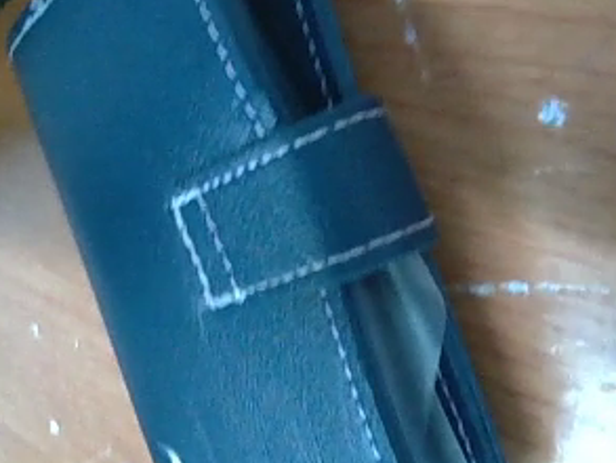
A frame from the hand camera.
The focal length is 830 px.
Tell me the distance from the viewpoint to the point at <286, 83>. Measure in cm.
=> 11.5 centimeters
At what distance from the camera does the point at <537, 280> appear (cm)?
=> 11.7 centimeters
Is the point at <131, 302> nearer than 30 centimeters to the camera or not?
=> yes
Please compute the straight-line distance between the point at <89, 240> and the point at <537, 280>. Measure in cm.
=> 8.2 centimeters
